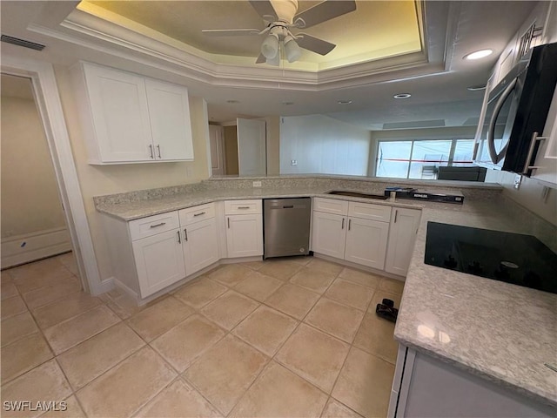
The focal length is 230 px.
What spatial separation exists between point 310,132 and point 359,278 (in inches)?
148

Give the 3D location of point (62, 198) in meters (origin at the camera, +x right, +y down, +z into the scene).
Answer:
(-2.00, -0.09, 2.09)

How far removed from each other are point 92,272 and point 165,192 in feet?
3.52

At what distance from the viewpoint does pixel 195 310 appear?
206 centimetres

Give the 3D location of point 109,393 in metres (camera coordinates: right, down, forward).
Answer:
(-1.02, 1.11, 1.36)

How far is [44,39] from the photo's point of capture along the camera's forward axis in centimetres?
148

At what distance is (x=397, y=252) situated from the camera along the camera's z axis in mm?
2424

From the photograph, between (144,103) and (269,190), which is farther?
(269,190)

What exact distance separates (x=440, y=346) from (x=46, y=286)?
3.47 meters

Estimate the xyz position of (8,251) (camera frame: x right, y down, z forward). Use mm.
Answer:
(-3297, 515, 2758)

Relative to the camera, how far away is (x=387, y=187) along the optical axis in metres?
2.75

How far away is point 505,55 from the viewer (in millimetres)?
1427

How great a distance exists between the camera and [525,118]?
823 mm

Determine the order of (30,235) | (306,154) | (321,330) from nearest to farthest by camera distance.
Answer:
1. (321,330)
2. (30,235)
3. (306,154)

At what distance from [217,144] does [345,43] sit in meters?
3.88

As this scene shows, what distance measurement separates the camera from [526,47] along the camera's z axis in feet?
3.46

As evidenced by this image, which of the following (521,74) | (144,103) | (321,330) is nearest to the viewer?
(521,74)

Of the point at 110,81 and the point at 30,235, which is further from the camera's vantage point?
the point at 30,235

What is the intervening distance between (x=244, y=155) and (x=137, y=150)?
92.6 inches

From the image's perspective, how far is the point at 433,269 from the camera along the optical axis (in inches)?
39.9

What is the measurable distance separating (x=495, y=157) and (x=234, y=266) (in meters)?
2.55

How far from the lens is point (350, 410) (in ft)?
4.17
